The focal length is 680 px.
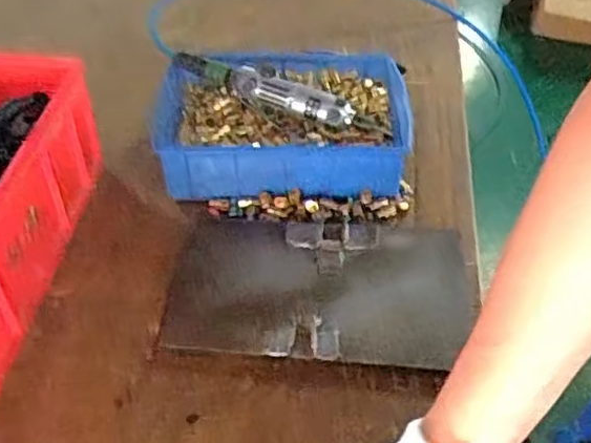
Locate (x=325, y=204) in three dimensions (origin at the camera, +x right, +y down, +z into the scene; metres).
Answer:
(0.035, -0.020, 0.783)

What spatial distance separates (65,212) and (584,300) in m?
0.550

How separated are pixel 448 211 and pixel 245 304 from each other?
27.5 centimetres

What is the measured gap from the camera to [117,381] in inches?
25.02

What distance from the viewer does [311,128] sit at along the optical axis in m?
0.816

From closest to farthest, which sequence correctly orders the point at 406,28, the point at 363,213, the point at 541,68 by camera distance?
the point at 363,213 → the point at 406,28 → the point at 541,68

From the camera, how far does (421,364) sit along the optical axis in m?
0.630

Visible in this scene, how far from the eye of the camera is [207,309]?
0.689 meters

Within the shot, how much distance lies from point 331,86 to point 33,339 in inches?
18.48

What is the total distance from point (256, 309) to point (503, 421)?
1.121 ft

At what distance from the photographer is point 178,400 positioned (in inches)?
24.50

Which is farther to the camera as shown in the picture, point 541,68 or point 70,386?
point 541,68

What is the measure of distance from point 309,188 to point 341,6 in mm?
484

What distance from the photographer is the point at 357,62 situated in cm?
88.1

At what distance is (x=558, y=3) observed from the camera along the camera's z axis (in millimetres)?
2131

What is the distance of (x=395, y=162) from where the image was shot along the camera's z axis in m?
0.773

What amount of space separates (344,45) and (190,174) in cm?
53.5

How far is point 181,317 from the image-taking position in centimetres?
68.0

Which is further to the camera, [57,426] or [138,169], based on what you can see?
[138,169]

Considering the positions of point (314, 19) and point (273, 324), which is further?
point (314, 19)

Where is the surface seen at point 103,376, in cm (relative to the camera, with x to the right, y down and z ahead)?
(-17.6, 14.2, 63.9)

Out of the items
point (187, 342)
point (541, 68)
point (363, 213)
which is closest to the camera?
point (187, 342)

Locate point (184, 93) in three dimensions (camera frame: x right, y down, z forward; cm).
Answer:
(-13.9, -16.0, 85.2)
